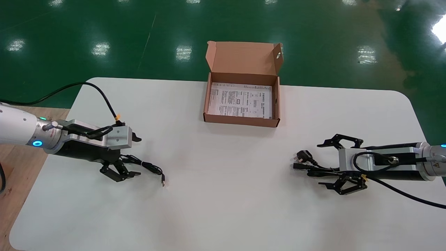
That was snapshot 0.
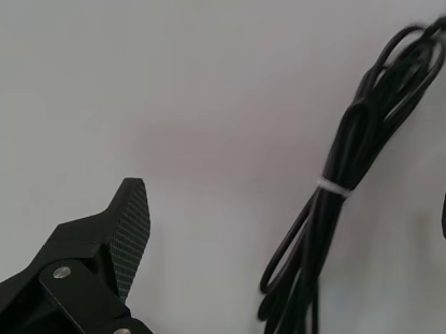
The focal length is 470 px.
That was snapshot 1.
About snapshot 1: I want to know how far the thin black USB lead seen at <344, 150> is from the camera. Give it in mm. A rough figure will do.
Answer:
168
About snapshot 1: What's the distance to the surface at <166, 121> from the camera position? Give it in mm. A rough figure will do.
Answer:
204
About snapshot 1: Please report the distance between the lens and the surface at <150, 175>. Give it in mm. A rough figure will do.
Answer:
206
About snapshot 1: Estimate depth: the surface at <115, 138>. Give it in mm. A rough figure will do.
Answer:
211
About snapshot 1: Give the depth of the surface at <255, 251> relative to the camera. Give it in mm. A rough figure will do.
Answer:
194
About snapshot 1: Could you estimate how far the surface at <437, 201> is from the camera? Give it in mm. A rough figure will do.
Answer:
174
